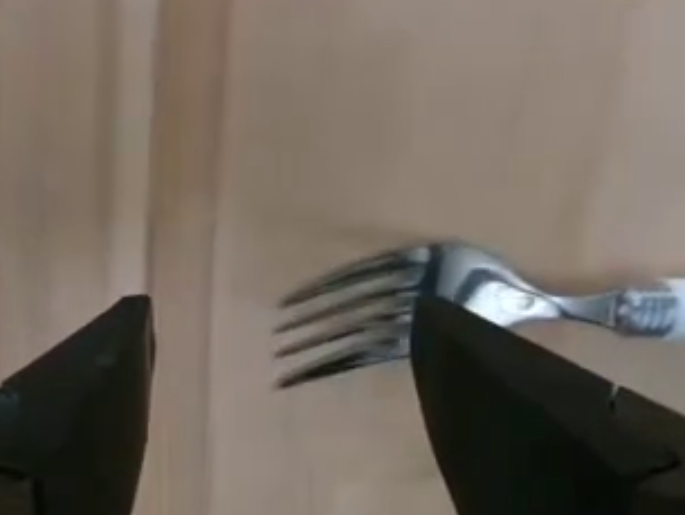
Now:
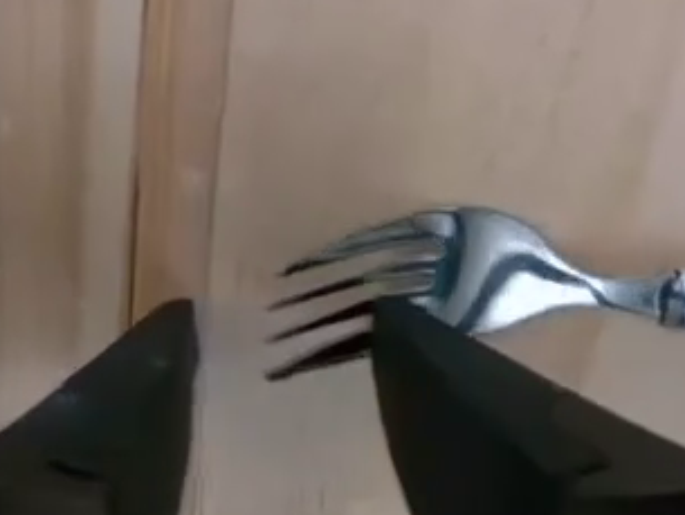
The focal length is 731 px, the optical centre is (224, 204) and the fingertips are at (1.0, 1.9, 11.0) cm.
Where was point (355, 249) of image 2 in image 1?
[346, 279]
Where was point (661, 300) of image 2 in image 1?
[614, 312]
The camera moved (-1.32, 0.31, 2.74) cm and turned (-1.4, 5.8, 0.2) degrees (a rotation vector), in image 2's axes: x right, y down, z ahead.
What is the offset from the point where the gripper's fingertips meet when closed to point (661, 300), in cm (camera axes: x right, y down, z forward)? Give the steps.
In image 1: (614, 312)
Lens distortion: small
Without the rotation = (614, 312) rotated by (1.4, -5.8, -0.2) degrees = (523, 288)
Disparity in x = 523 - 661 = -138 px
Pixels from centre = 523 - 224 = 299 px
Depth = (focal length · move right - pixels from centre · move ahead) / disparity = (731 · (-1.32) - 299 · 2.74) / (-138) = (-964.92 - 819.26) / (-138) = -1784.18 / (-138) = 12.9 cm
Right of the camera = (x - centre x) · depth / focal length = (661 - 224) · 12.9 / 731 = 7.7 cm
Down from the camera = (y - centre y) · depth / focal length = (300 - 204) · 12.9 / 731 = 1.7 cm
Offset = (right, down, depth) - fingertips = (7.7, 1.7, 12.9) - (1.0, 1.9, 11.0) = (6.7, -0.2, 1.9) cm
Is that point where the fingertips would close? no
